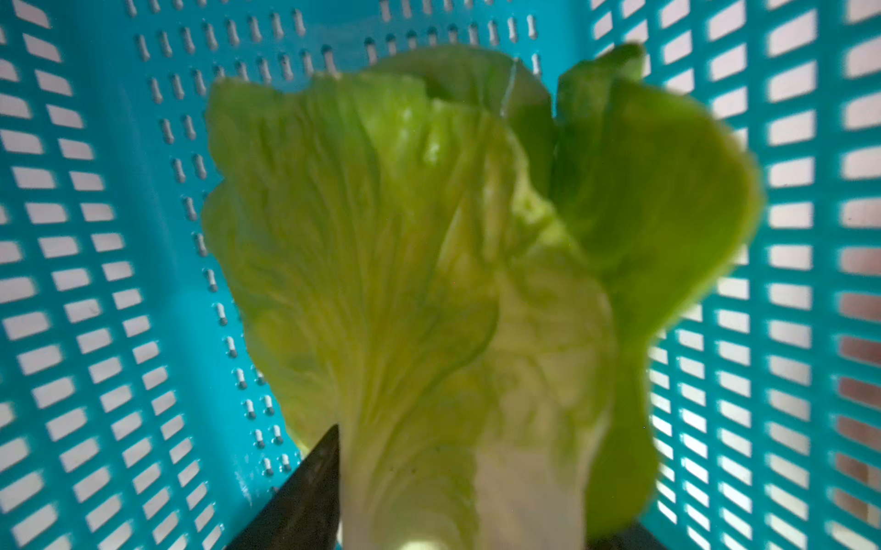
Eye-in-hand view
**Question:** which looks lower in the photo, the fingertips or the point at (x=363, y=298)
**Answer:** the fingertips

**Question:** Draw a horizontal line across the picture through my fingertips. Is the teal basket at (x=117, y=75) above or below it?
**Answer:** above

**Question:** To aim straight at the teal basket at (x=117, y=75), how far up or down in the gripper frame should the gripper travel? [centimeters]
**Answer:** up 9.9 cm

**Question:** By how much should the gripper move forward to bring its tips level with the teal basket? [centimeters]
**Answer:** 9.7 cm

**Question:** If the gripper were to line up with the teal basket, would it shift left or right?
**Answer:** left

